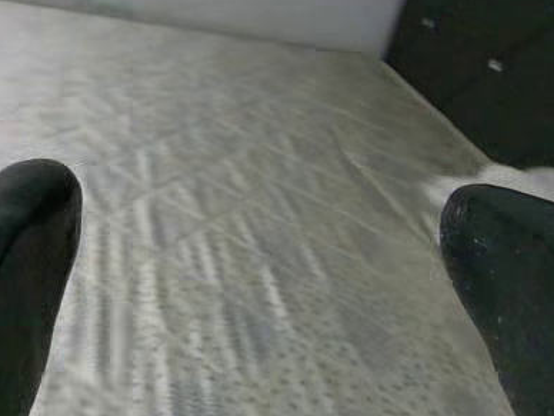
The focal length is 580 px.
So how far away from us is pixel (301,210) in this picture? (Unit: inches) 34.0 in or so.
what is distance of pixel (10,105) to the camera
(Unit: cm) 87.7 cm, roughly.
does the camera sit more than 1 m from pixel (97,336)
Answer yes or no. no
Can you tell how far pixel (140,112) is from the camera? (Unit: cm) Somewhere near 97.4 cm.
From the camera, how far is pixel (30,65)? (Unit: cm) The depth is 101.1 cm.
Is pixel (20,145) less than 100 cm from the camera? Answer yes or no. yes
